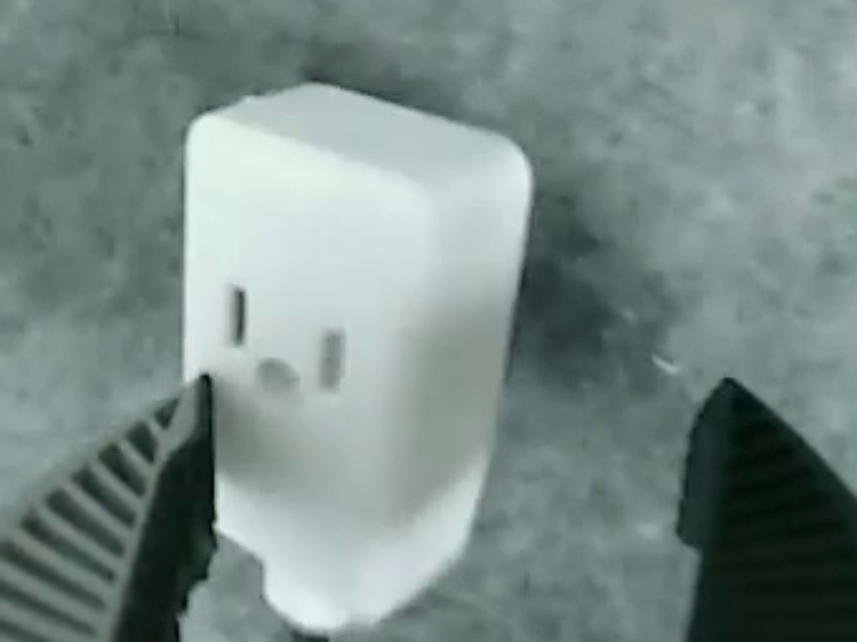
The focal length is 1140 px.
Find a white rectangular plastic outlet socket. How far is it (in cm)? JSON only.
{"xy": [354, 222], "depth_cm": 9.6}
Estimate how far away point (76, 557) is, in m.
0.092
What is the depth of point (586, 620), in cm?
13.4
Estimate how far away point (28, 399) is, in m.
0.131
